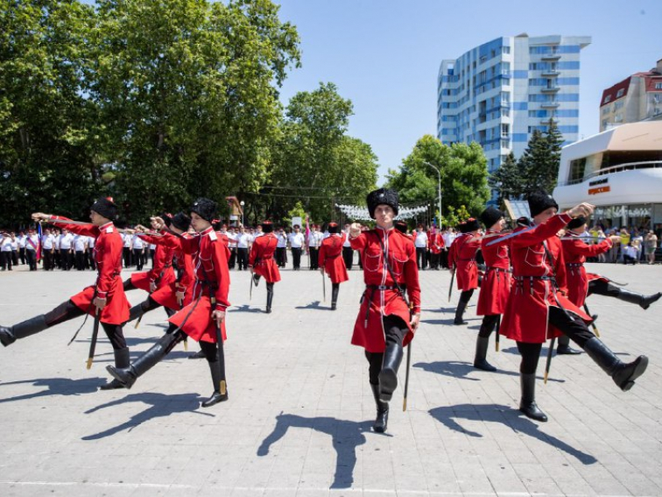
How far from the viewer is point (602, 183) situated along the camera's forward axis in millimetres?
39154

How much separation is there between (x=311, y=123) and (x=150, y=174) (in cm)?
2732

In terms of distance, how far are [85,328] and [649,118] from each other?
172ft

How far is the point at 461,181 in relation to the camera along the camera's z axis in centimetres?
6454

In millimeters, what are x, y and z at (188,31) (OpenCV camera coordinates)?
(-7932, -12102, 30841)

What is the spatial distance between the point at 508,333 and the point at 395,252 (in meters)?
1.44

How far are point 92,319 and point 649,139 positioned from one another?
1592 inches

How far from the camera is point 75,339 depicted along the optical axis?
9.23 metres

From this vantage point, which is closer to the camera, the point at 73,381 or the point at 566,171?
the point at 73,381

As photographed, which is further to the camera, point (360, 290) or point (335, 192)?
point (335, 192)

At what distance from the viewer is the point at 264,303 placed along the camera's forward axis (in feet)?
45.0

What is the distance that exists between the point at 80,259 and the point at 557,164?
187ft

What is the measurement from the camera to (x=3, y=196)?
33187 mm

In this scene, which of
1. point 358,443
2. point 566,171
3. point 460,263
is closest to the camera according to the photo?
point 358,443

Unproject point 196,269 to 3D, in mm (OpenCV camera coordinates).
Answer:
(-1410, 220, 5804)

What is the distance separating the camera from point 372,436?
16.0 feet

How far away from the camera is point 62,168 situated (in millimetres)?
33958

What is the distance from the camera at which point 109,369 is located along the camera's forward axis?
15.7 ft

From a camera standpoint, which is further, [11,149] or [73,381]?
[11,149]

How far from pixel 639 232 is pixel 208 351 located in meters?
33.0

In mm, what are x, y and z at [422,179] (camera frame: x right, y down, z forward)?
(10411, -7873, 63162)

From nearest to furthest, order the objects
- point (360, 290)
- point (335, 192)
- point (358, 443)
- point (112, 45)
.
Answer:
point (358, 443) → point (360, 290) → point (112, 45) → point (335, 192)

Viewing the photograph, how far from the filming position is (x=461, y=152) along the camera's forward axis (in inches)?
2568
